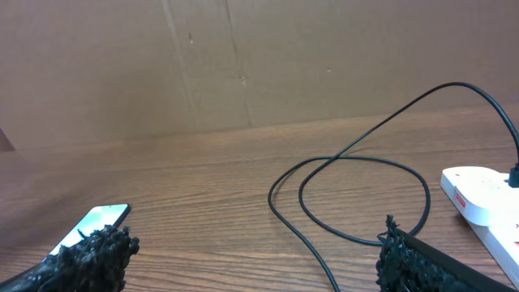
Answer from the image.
gripper tip distance to the phone - 42.4 centimeters
